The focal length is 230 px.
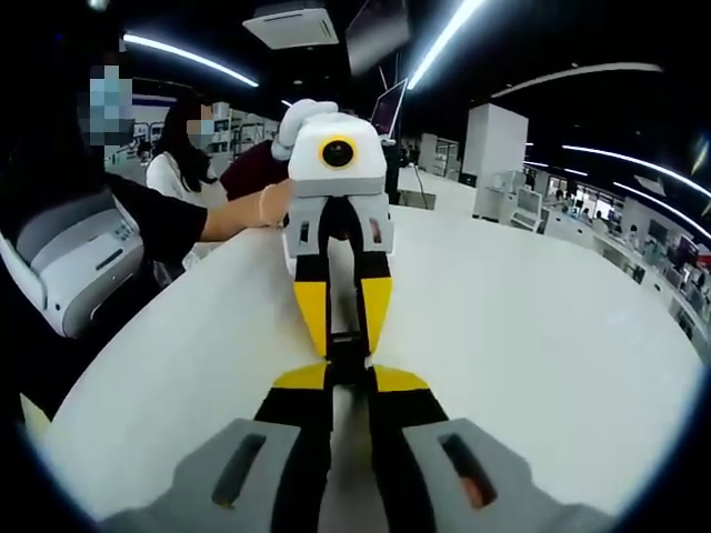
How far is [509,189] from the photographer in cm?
312.3

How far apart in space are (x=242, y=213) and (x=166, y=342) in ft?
0.89

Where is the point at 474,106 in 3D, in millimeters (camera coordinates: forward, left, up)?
(3799, -2684, 3561)

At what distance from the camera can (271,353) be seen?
0.14 metres

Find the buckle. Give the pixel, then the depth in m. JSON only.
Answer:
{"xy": [347, 362], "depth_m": 0.136}

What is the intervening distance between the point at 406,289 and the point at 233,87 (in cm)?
560.1

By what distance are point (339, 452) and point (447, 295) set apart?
0.18 m

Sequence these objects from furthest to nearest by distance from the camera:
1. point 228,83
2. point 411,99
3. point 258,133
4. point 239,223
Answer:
point 258,133
point 411,99
point 228,83
point 239,223

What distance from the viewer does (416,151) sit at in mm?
4848

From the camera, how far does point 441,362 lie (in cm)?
14.7

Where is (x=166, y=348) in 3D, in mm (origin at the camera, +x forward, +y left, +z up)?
(123, 138, -60)

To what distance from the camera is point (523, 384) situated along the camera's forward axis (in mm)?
121

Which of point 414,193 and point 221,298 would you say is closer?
point 221,298

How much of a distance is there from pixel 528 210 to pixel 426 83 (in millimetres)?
3274

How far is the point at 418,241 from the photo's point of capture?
373mm

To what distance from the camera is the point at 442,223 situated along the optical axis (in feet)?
1.67

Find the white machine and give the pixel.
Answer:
(78, 261)

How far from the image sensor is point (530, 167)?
394.1cm

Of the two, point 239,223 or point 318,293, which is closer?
point 318,293
